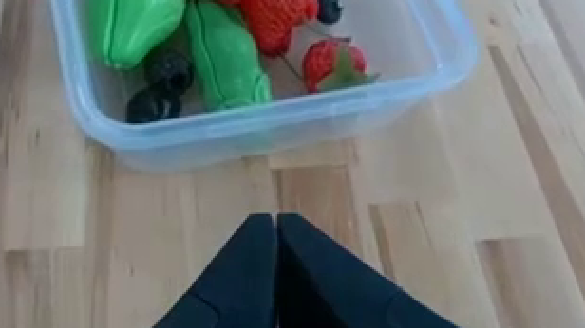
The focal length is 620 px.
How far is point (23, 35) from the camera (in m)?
0.327
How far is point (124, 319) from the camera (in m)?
0.260
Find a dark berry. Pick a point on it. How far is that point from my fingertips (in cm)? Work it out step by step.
Where the fingertips would meet: pixel (281, 241), depth ≈ 10.9 cm
Dark berry: pixel (166, 65), depth ≈ 30.7 cm
Forward = object depth − fingertip depth = 30.7 − 10.9 = 19.8 cm
Right of the fingertips ≈ -3.8 cm
Down from the fingertips ≈ -5.4 cm
Straight-line distance = √(forward² + right² + down²) = √(19.8² + (-3.8)² + (-5.4)²) = 20.9 cm
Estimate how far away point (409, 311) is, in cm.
7.0
